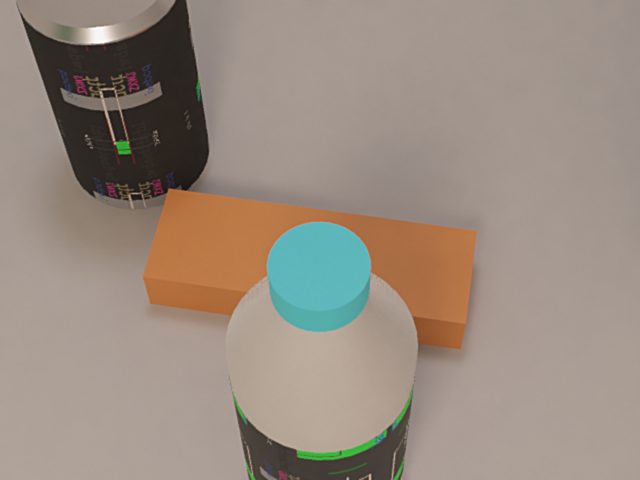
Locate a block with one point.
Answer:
(242, 234)

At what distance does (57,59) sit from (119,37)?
30 mm

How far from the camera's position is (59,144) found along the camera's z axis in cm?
56.0

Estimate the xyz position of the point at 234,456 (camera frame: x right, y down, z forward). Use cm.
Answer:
(-3.5, 8.9, 47.4)

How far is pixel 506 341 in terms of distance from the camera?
500 millimetres

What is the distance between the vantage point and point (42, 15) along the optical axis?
0.441 meters

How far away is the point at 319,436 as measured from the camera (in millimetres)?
361

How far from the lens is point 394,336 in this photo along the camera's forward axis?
36.0cm

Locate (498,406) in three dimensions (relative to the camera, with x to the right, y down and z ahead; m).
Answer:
(0.075, 0.070, 0.484)

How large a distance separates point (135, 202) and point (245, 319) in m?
0.181

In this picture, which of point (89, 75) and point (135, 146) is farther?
point (135, 146)

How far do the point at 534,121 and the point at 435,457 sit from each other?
0.598ft

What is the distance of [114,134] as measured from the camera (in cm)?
48.6

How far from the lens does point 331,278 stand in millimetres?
331

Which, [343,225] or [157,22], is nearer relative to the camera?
[157,22]

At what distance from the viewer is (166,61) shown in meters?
0.465

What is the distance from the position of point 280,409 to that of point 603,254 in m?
0.222

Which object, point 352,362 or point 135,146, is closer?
point 352,362
